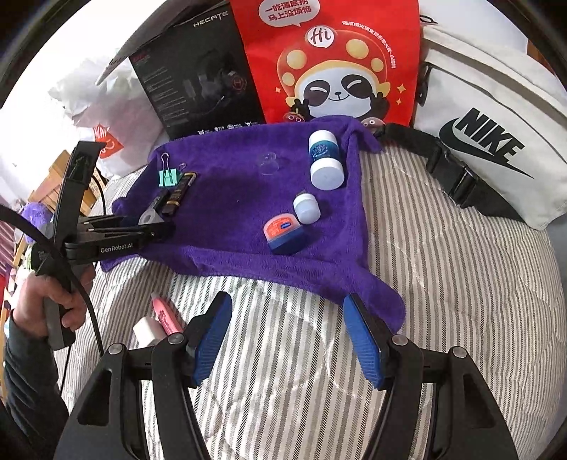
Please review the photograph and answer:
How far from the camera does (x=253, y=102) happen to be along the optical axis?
29.2 cm

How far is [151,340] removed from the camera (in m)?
0.159

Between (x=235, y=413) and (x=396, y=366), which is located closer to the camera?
(x=396, y=366)

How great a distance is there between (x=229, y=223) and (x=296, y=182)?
91 mm

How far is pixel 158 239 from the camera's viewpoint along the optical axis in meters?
0.219

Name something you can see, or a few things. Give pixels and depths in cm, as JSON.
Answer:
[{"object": "pink tube", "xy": [165, 315], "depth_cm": 18.6}, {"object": "towel", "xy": [248, 198], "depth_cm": 25.2}, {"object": "white block", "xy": [145, 331], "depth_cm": 16.4}]

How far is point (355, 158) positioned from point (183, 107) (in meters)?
0.310

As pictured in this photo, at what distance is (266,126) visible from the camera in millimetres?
278

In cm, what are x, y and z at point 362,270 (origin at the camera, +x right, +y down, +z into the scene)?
(5.3, 2.1, 14.9)

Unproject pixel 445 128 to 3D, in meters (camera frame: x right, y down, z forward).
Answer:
(0.211, -0.150, 0.207)

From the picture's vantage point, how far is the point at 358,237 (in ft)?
0.539

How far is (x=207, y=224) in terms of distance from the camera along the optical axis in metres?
0.244

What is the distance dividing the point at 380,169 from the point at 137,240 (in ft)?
0.927

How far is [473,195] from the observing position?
0.583ft

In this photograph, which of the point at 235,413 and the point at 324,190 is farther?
the point at 324,190

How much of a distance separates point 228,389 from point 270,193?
21.1 centimetres

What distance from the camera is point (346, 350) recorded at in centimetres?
15.4
